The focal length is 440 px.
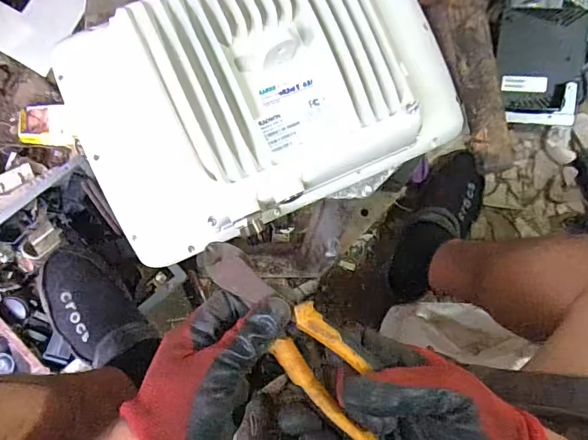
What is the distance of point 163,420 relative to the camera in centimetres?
24.3

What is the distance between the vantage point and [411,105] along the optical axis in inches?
15.76

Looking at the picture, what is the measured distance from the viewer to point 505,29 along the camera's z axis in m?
0.893

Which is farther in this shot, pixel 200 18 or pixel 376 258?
pixel 376 258

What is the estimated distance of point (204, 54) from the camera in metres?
0.377

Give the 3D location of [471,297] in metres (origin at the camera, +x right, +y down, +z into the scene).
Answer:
(0.225, 0.103, 0.580)

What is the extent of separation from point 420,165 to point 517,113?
8.54 inches

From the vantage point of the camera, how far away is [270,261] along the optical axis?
29.82 inches

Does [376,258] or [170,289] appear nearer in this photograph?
[170,289]

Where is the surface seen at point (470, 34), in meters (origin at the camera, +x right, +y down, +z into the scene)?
(0.165, -0.175, 0.453)

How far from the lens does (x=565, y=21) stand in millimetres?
863

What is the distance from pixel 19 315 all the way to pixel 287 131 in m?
0.519

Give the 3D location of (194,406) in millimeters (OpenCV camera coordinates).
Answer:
(-60, 112, 251)

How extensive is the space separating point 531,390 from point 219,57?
37.9 cm

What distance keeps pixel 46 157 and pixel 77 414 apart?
53.7 centimetres

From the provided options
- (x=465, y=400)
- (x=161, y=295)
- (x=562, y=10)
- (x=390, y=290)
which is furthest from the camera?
(x=562, y=10)

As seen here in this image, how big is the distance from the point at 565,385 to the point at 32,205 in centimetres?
69.3

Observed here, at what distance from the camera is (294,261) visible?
2.528 feet

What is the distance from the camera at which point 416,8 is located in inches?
18.27

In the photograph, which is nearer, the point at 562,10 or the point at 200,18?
the point at 200,18

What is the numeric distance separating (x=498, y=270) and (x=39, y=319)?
63.6 centimetres

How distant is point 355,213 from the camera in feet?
2.610

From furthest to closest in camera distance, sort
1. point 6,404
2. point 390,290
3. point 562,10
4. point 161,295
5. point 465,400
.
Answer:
point 562,10 → point 390,290 → point 161,295 → point 6,404 → point 465,400
